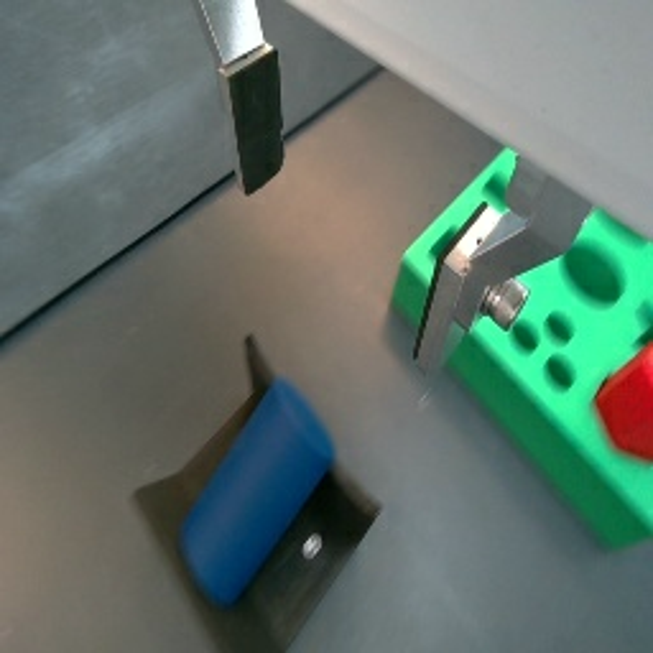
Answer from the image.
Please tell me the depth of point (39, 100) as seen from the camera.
about 0.332m

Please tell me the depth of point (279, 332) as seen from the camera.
about 0.356m

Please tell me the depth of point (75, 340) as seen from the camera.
about 0.339m

